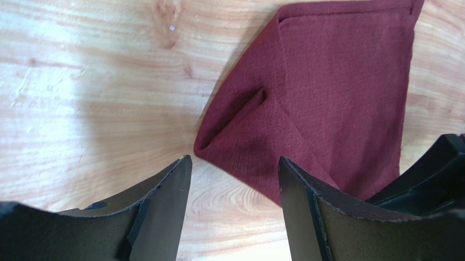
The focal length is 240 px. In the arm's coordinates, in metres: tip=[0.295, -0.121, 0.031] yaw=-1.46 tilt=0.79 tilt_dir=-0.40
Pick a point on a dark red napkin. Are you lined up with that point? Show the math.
Dark red napkin: pixel (307, 106)
Where the gripper would land if it went straight down: (223, 154)
Gap right in the picture ≈ 0.078 m
Gap up in the picture ≈ 0.031 m
Picture right, in the arm's axes = (cos(yaw), sin(yaw)) = (cos(-1.46), sin(-1.46)) = (0.111, -0.994)
Picture up, in the arm's axes = (-sin(yaw), cos(yaw)) = (0.994, 0.111)
Move = gap right × picture right + gap up × picture up = 0.078 × (0.111, -0.994) + 0.031 × (0.994, 0.111) = (0.039, -0.074) m
Goal = tip + move = (0.295, -0.121) + (0.039, -0.074) = (0.334, -0.195) m
Length of the move = √(0.039² + (-0.074)²) = 0.084 m
Lined up (within 0.02 m)? 0.084 ≥ 0.02, so no
